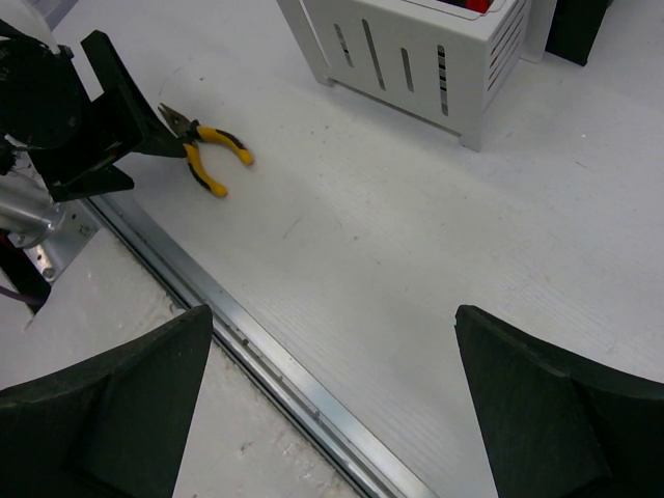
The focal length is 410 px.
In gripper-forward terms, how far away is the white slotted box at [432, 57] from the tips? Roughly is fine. ~8 in
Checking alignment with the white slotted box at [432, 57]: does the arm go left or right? right
